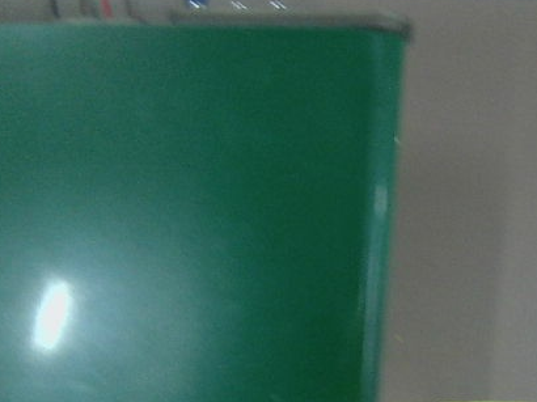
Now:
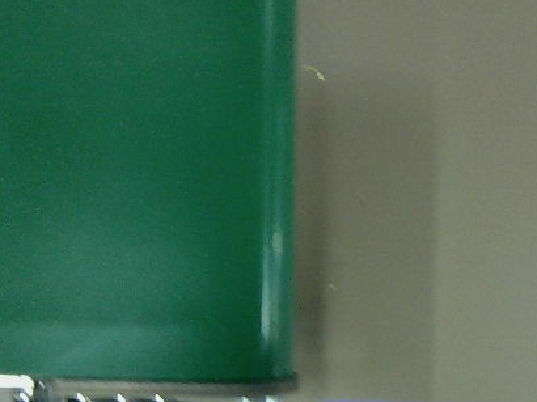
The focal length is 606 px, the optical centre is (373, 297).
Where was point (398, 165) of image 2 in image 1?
[468, 230]
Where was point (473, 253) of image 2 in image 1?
[533, 315]
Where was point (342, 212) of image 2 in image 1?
[412, 271]
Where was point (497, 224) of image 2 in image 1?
out of view
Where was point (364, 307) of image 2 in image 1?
[428, 359]
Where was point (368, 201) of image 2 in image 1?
[437, 261]
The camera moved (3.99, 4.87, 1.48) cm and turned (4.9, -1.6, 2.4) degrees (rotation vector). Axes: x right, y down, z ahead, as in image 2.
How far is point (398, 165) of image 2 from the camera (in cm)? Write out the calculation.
Match in image 1: (468, 230)
Lens distortion: small
Corrected for the turn = (468, 230) rotated by (-4.9, 1.6, -2.4) degrees = (483, 278)
Disparity in y = 278 - 165 = 113 px
Pixels from centre = 278 - 297 = -19 px
Depth = (focal length · move down - pixels from centre · move ahead) / disparity = (606 · 4.87 - (-19) · 1.48) / 113 = (2951.22 - (-28.12)) / 113 = 2979.34 / 113 = 26.4 cm
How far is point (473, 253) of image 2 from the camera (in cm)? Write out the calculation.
Match in image 1: (533, 315)
Lens distortion: small
Corrected for the turn = (533, 315) rotated by (-4.9, 1.6, -2.4) degrees = (554, 360)
Disparity in y = 360 - 253 = 107 px
Pixels from centre = 360 - 297 = 63 px
Depth = (focal length · move down - pixels from centre · move ahead) / disparity = (606 · 4.87 - 63 · 1.48) / 107 = (2951.22 - 93.24) / 107 = 2857.98 / 107 = 26.7 cm
